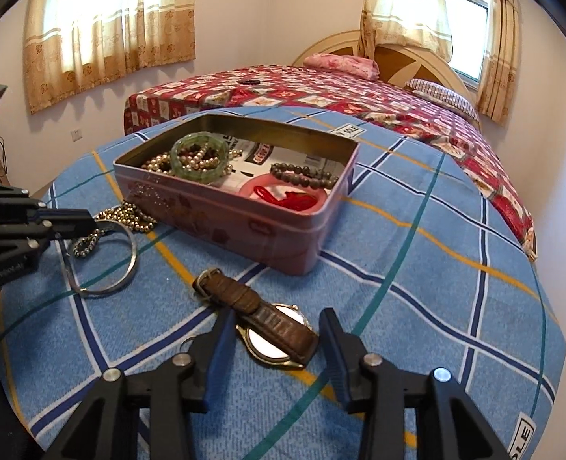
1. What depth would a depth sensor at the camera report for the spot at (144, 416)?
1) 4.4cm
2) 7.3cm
2) 7.3cm
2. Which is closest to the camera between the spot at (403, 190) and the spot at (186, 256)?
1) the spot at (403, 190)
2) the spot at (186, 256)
2) the spot at (186, 256)
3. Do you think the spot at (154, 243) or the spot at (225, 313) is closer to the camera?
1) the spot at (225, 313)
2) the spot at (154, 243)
1) the spot at (225, 313)
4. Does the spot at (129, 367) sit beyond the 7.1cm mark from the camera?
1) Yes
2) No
1) Yes
